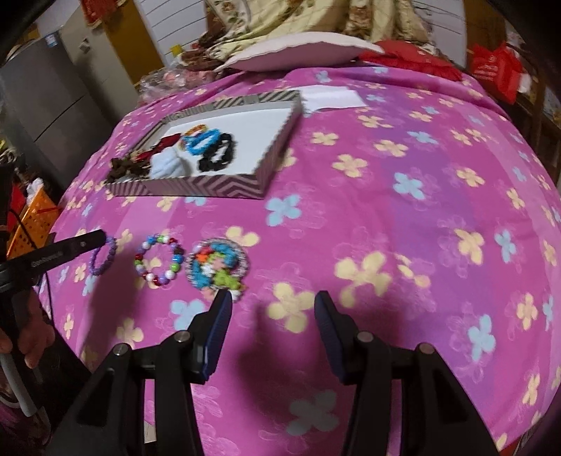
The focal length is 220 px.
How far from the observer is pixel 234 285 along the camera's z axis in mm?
167

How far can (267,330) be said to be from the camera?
15.3 centimetres

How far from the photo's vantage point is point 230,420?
0.12 metres

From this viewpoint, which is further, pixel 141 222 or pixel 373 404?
pixel 141 222

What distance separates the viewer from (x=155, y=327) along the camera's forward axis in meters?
0.17

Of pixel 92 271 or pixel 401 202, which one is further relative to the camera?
pixel 92 271

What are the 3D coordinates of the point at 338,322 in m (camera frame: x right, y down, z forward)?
(0.030, 0.037, 0.087)

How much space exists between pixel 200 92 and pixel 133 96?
1181 millimetres

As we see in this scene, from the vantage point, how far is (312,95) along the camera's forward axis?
327 mm

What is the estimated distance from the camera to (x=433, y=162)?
0.654 ft

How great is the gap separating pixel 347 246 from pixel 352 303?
0.161 ft

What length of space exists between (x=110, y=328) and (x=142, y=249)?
0.11m

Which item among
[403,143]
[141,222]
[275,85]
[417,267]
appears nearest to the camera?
[417,267]

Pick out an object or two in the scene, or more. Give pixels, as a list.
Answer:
- purple bracelet [103, 257]
- mixed-bead bracelet [160, 261]

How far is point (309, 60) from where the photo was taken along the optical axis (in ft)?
1.33

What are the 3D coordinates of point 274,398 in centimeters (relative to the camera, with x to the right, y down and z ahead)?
(0.2, 11.4, 12.3)

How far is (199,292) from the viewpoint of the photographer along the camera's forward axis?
7.22 inches

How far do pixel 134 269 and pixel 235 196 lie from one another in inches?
5.98
